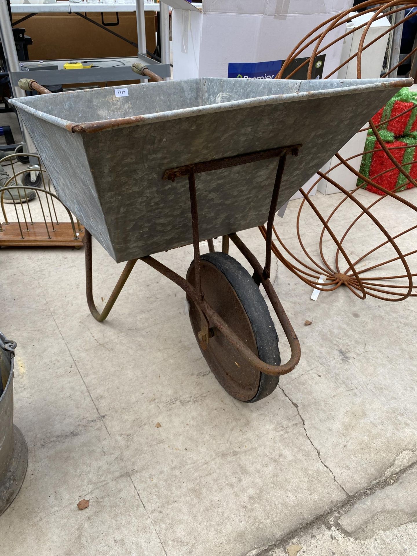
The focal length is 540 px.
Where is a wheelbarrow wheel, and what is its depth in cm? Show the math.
Location: (243, 323)
Edges: (215, 252), (256, 400)
Apparent span = √((256 − 215)² + (400 − 252)²) = 154 px
Real span ≈ 37.0 cm
Depth = focal length × real span ÷ apparent span = 540 × 37.0 ÷ 154 = 129.7 cm
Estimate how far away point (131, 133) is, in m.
0.882
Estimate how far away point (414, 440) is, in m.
1.325
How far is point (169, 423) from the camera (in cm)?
135.7
